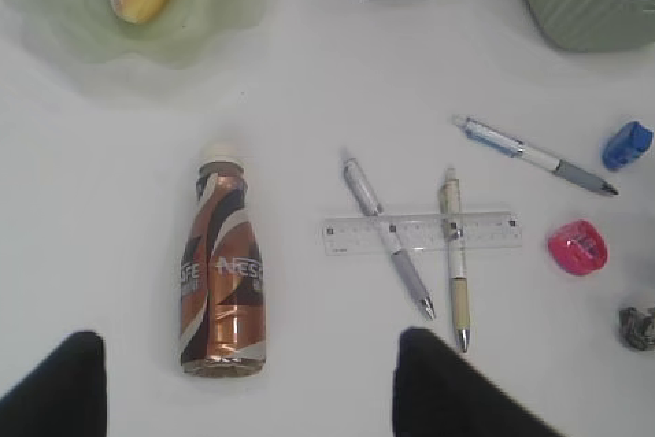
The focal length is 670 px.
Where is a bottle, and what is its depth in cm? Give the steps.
Location: (219, 271)
Edges: (182, 260), (261, 260)
Apparent size = 261 - 182 = 79 px
True size ~ 5.2 cm
Depth = focal length * true size / apparent size = 670 * 5.2 / 79 = 44.1 cm
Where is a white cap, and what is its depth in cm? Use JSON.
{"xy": [219, 151], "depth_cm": 48.9}
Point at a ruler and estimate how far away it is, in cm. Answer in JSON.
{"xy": [485, 229], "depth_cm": 53.7}
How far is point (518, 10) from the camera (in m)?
0.632
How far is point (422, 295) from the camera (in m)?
0.502
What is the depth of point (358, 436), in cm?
46.5
